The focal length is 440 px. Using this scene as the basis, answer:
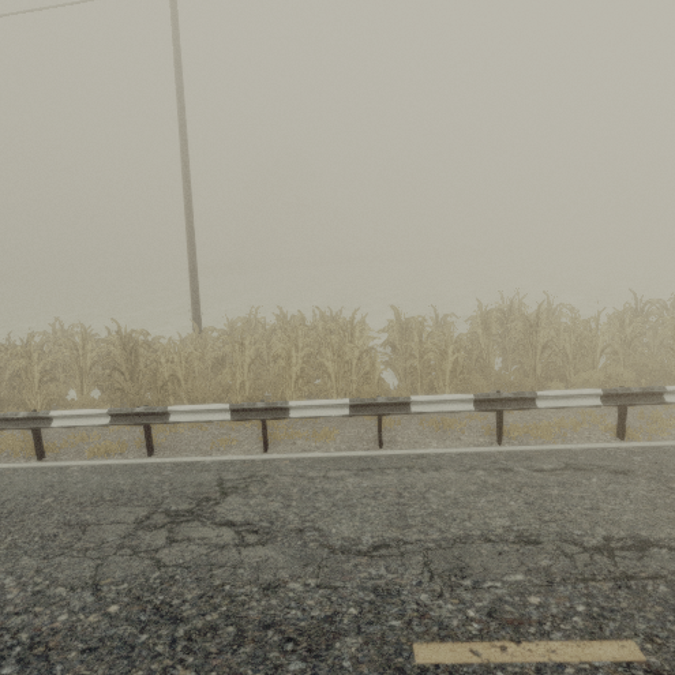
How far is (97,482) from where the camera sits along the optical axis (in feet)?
21.6

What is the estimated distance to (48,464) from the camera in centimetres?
731

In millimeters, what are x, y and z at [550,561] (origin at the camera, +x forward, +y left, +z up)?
(4550, -2145, -2253)

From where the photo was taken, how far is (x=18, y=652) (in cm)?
376

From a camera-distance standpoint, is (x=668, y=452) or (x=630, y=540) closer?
(x=630, y=540)

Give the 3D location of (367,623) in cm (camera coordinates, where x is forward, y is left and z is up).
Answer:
(391, -26, -249)

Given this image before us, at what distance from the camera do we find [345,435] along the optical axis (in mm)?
8217

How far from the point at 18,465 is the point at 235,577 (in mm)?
5149

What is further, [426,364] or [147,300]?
[147,300]

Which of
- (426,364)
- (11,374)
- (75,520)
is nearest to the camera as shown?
(75,520)

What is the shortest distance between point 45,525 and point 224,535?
93.4 inches

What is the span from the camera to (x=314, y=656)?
3.63 m

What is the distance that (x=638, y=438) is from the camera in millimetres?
7321

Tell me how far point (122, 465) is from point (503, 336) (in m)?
9.67

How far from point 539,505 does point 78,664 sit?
16.4ft

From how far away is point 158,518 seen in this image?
5564 mm

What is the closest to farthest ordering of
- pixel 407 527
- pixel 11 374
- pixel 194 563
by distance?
pixel 194 563 < pixel 407 527 < pixel 11 374

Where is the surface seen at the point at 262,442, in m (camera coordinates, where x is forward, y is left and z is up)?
(8.08, 1.39, -1.92)

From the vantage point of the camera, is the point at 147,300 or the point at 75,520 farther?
the point at 147,300

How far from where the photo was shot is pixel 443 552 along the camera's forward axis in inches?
186

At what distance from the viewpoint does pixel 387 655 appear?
11.9ft
